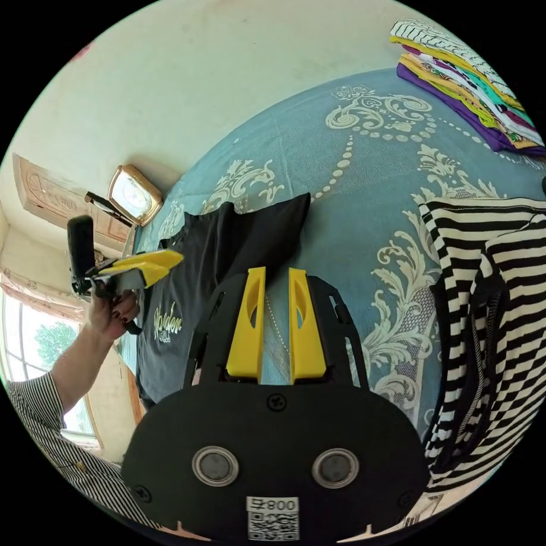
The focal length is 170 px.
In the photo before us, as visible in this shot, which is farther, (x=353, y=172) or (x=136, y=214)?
(x=136, y=214)

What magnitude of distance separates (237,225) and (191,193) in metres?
0.425

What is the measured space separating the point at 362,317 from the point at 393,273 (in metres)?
0.059

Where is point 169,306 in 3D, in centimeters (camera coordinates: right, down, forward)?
(-29.5, 9.2, 41.3)

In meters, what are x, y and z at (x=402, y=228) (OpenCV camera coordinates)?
(0.148, -0.052, 0.152)

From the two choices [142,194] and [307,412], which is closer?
[307,412]

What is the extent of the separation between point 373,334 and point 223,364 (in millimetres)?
153

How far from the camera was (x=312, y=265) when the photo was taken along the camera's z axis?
0.684 feet

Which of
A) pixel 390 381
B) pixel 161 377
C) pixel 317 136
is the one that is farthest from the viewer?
pixel 161 377

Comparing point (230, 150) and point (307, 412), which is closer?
point (307, 412)

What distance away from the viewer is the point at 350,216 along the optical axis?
195 mm

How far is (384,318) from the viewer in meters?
0.144

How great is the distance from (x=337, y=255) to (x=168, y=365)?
462 mm

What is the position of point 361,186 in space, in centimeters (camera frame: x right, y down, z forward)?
(12.3, -12.2, 19.5)

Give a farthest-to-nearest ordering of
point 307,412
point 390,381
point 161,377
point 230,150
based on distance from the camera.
point 230,150 → point 161,377 → point 390,381 → point 307,412

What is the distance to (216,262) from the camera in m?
0.295

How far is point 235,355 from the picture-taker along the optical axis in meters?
0.064

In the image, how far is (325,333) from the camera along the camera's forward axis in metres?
0.073

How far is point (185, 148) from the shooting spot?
617 mm

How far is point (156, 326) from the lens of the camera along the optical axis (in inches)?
17.36

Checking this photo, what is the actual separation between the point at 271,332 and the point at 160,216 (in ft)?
3.088

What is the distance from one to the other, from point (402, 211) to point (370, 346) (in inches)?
6.27

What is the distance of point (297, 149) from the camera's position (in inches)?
11.60
